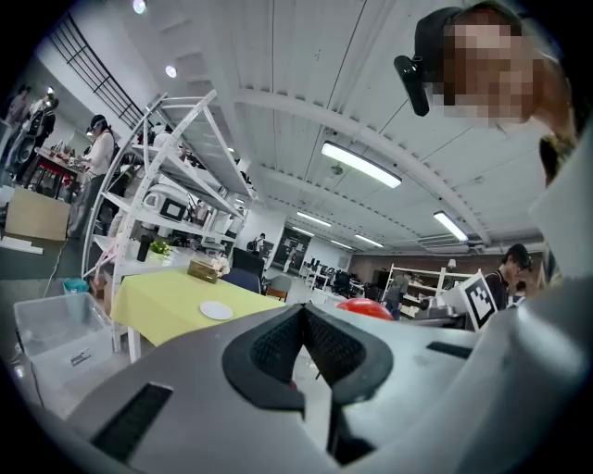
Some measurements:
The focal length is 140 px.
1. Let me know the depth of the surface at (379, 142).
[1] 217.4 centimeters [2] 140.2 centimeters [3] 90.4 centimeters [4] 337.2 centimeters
2
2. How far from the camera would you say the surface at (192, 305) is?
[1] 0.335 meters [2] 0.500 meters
2
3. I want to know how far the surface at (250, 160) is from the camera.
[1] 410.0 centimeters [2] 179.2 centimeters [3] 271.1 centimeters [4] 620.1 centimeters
3
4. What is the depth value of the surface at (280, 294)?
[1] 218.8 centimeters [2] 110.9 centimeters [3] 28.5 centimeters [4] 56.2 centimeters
1
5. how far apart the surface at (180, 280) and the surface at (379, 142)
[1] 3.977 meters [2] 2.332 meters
2
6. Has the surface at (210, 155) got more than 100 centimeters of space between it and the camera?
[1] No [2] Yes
2
